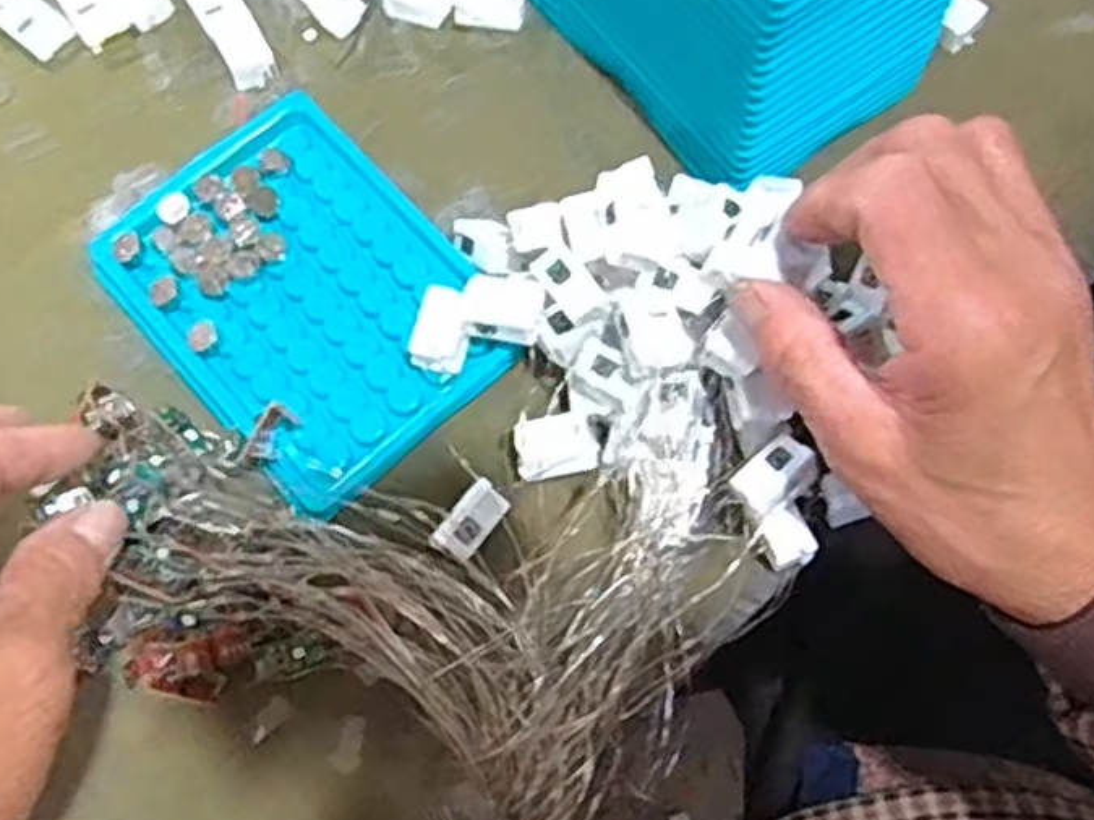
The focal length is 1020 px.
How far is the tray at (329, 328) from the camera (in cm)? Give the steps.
Edge pixels: (190, 161), (427, 437)
True size ≈ 12.9 cm
Size in the image = √((427 - 190)² + (437 - 161)²) = 364 px
Distance = focal length × true size / size in the image = 1020 × 12.9 / 364 = 36.1 cm
